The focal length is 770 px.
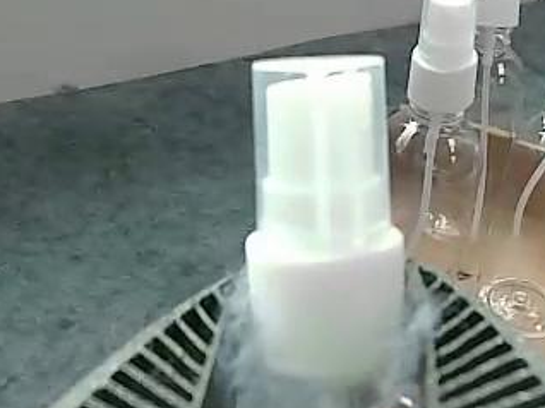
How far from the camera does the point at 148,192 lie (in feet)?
1.420

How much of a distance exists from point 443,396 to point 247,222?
1.055 feet

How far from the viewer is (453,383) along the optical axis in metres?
0.101

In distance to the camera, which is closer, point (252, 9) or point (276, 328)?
point (276, 328)

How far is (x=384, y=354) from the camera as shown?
111mm

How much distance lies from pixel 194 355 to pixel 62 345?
0.762 ft

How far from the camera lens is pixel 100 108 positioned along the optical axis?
51.0cm

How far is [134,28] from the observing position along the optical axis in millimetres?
533

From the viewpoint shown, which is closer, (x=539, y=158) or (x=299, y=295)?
(x=299, y=295)

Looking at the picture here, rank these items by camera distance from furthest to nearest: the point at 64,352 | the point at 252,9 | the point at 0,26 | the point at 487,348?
1. the point at 252,9
2. the point at 0,26
3. the point at 64,352
4. the point at 487,348

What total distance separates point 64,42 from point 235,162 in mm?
147

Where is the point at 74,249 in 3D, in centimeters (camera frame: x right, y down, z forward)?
(-9.7, 2.2, 38.5)

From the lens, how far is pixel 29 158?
0.451 metres

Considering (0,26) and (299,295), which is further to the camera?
(0,26)

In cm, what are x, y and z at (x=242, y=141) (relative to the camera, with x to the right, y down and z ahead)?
(-1.9, -4.0, 49.1)

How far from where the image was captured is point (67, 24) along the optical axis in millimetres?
507

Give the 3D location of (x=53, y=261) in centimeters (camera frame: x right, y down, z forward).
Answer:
(-10.4, 2.7, 37.5)

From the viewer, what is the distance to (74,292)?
14.12 inches

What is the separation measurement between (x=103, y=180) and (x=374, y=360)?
34.8cm

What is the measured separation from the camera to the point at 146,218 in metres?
0.411

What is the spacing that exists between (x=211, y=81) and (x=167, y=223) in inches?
7.20

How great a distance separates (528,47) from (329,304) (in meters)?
0.616

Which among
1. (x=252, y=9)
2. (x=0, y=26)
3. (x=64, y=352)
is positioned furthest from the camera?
(x=252, y=9)
